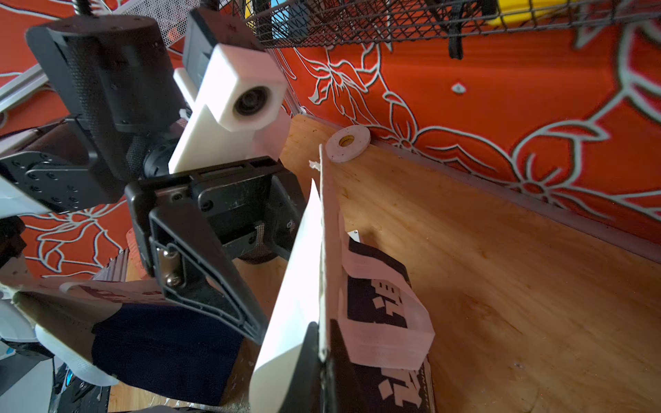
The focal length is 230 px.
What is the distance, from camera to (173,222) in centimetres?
12.4

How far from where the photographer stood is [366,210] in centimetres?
44.3

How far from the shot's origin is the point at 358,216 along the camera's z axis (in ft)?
1.449

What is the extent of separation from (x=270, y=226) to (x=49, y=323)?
0.233 meters

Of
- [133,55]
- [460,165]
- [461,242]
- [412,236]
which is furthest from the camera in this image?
[460,165]

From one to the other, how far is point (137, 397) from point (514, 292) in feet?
1.985

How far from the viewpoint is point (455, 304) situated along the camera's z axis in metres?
0.291

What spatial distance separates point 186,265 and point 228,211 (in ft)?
0.134

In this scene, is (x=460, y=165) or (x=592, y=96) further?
(x=460, y=165)

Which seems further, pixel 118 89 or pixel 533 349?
pixel 533 349

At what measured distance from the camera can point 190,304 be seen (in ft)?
0.466

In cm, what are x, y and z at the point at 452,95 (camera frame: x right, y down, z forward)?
(19.6, -15.0, 35.1)

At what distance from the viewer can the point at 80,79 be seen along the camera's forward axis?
0.145 metres

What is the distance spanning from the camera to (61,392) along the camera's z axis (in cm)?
45.3

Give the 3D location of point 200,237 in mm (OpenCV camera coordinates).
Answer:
(-66, 18, 125)

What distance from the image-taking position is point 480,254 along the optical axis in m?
0.313

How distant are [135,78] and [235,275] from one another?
5.58 inches
